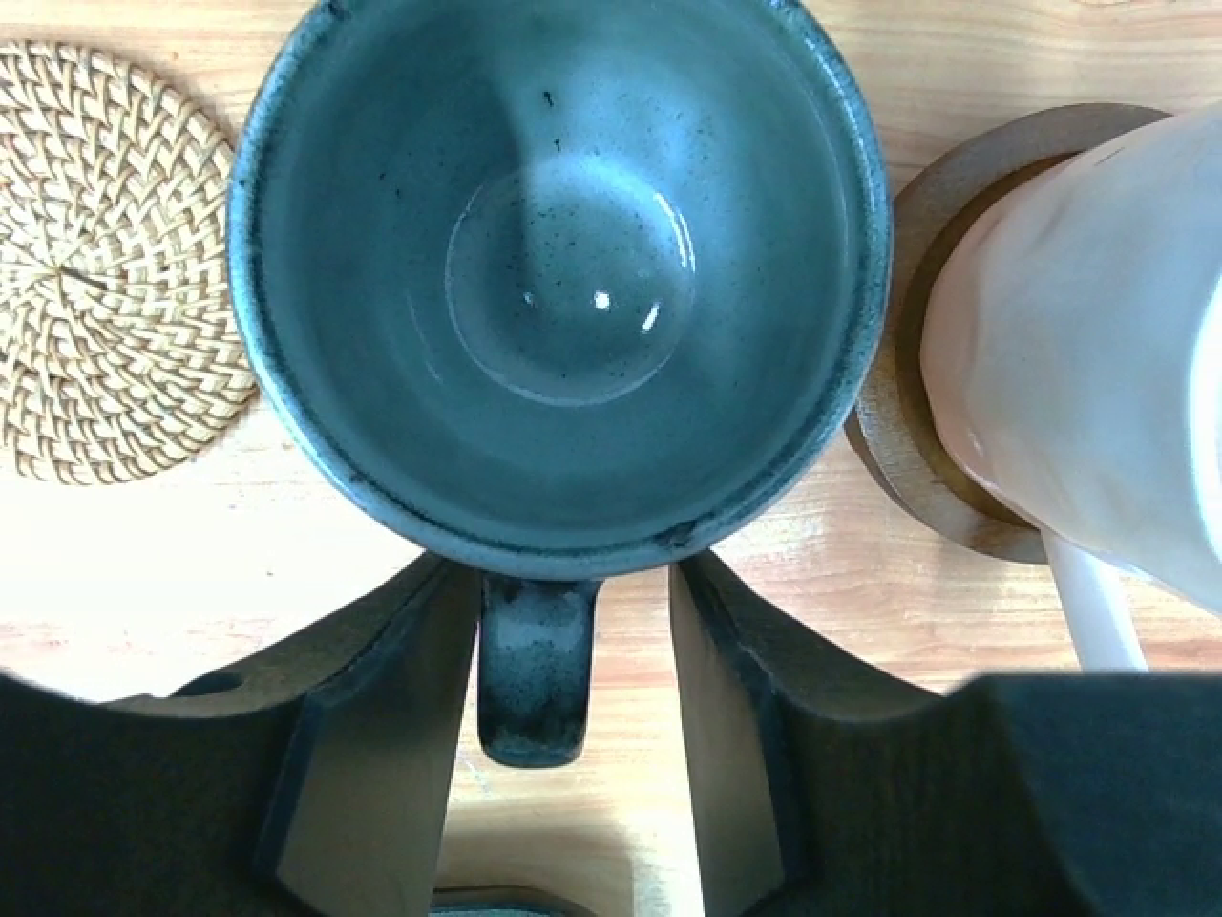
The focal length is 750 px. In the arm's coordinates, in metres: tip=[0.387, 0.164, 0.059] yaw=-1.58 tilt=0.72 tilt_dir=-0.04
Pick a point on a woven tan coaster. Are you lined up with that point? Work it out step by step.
Woven tan coaster: pixel (125, 373)
Going straight down, the gripper lands at: (573, 551)
Offset right in the picture ≈ -0.106 m
Offset up in the picture ≈ 0.034 m
Picture right, in the arm's axes = (cos(yaw), sin(yaw)) = (cos(-1.58), sin(-1.58)) = (-0.009, -1.000)
Picture up, in the arm's axes = (-sin(yaw), cos(yaw)) = (1.000, -0.009)
Move = offset right × picture right + offset up × picture up = -0.106 × (-0.009, -1.000) + 0.034 × (1.000, -0.009) = (0.035, 0.106) m
New position = tip + move = (0.387, 0.164) + (0.035, 0.106) = (0.422, 0.270) m
Distance to move = √(0.035² + 0.106²) = 0.112 m
Lined up (within 0.02 m)? 0.112 ≥ 0.02, so no
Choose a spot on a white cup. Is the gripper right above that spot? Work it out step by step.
White cup: pixel (1072, 344)
Going straight down, the gripper lands at: (573, 551)
Offset right in the picture ≈ 0.077 m
Offset up in the picture ≈ 0.042 m
Picture right, in the arm's axes = (cos(yaw), sin(yaw)) = (cos(-1.58), sin(-1.58)) = (-0.009, -1.000)
Picture up, in the arm's axes = (-sin(yaw), cos(yaw)) = (1.000, -0.009)
Move = offset right × picture right + offset up × picture up = 0.077 × (-0.009, -1.000) + 0.042 × (1.000, -0.009) = (0.041, -0.077) m
New position = tip + move = (0.387, 0.164) + (0.041, -0.077) = (0.428, 0.087) m
Distance to move = √(0.041² + (-0.077)²) = 0.087 m
Lined up (within 0.02 m)? 0.087 ≥ 0.02, so no
